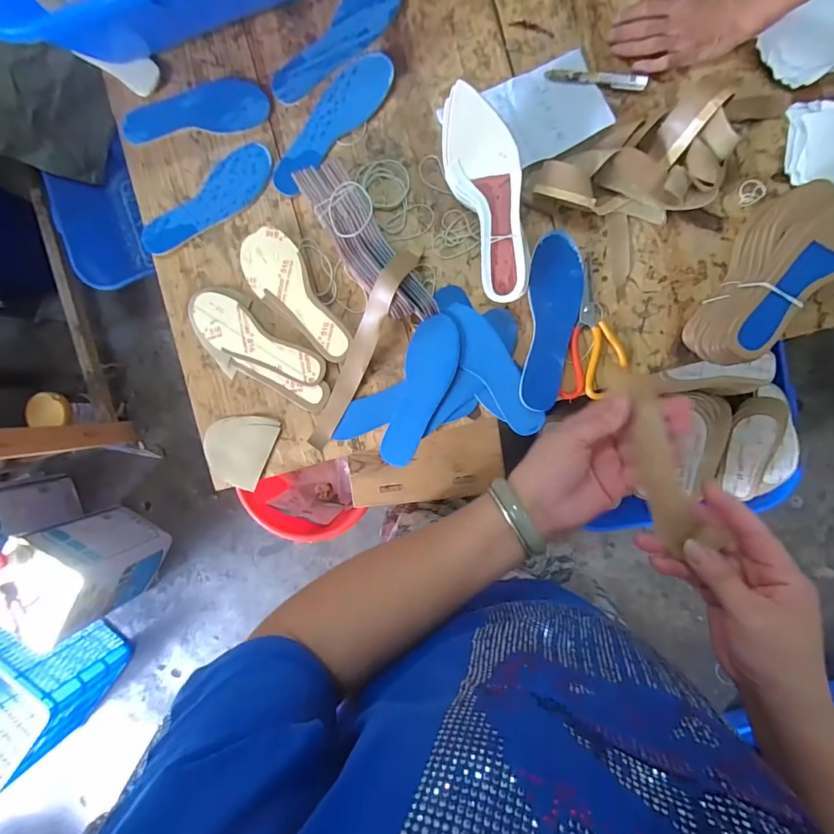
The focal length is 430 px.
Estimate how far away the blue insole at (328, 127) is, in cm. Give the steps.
Opposite edges: (390, 59), (272, 181)
Real size ≈ 24.9 cm
Size in pixels = √((390 − 272)² + (181 − 59)²) = 170 px
Depth = focal length × real size ÷ size in pixels = 430 × 24.9 ÷ 170 = 63.0 cm
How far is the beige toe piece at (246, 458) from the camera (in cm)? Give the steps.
Opposite edges: (202, 439), (277, 439)
Real size ≈ 11.7 cm
Size in pixels = 277 − 202 = 75 px
Depth = focal length × real size ÷ size in pixels = 430 × 11.7 ÷ 75 = 67.1 cm
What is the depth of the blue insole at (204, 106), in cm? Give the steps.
Opposite edges: (121, 123), (269, 99)
Real size ≈ 22.9 cm
Size in pixels = √((269 − 121)² + (123 − 99)²) = 150 px
Depth = focal length × real size ÷ size in pixels = 430 × 22.9 ÷ 150 = 65.6 cm
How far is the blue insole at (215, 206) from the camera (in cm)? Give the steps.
Opposite edges: (151, 254), (270, 152)
Real size ≈ 24.0 cm
Size in pixels = √((270 − 151)² + (254 − 152)²) = 157 px
Depth = focal length × real size ÷ size in pixels = 430 × 24.0 ÷ 157 = 65.7 cm
